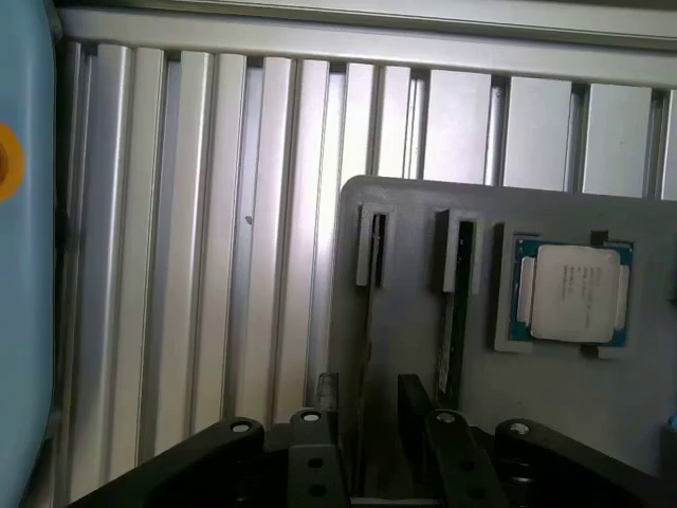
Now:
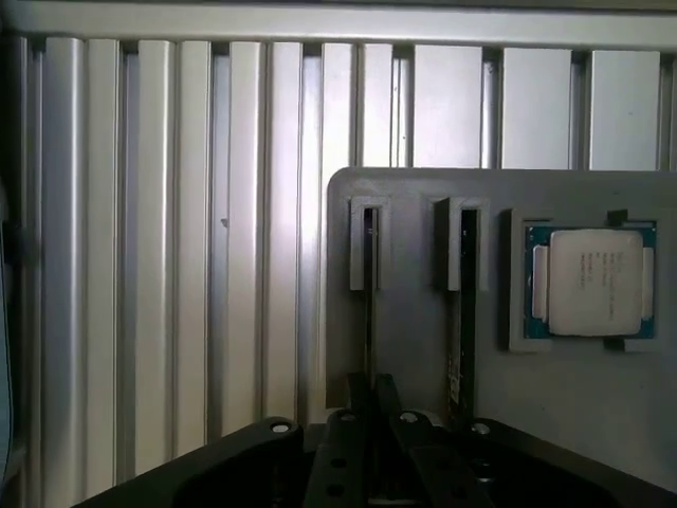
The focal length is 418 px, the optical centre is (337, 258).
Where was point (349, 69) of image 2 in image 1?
[370, 87]
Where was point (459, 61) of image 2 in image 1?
[470, 86]
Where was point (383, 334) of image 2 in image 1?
[385, 328]
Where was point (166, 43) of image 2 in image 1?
[206, 55]
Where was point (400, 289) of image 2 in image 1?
[403, 289]
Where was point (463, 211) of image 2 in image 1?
[461, 222]
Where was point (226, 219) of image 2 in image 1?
[251, 217]
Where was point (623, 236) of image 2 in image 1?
[603, 254]
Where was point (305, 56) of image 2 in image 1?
[330, 73]
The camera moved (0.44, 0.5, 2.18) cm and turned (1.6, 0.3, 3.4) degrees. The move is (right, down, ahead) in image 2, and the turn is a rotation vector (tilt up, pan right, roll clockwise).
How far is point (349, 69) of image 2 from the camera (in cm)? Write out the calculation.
Same point in image 1: (370, 87)
Lens distortion: small
Corrected for the turn = (370, 87) rotated by (-1.6, -0.3, -3.4) degrees = (358, 99)
Parallax in y = 99 − 69 = 30 px
Pixels from centre = 99 − 258 = -159 px
Depth = (focal length × move down − pixels from centre × move ahead) ÷ parallax = (418 × 0.5 − (-159) × 2.18) ÷ 30 = (209 − (-346.62)) ÷ 30 = 555.62 ÷ 30 = 18.5 cm
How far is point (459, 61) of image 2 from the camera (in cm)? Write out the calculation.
Same point in image 1: (470, 86)
Lens distortion: small
Corrected for the turn = (470, 86) rotated by (-1.6, -0.3, -3.4) degrees = (456, 92)
Parallax in y = 92 − 61 = 31 px
Pixels from centre = 92 − 258 = -166 px
Depth = (focal length × move down − pixels from centre × move ahead) ÷ parallax = (418 × 0.5 − (-166) × 2.18) ÷ 31 = (209 − (-361.88)) ÷ 31 = 570.88 ÷ 31 = 18.4 cm
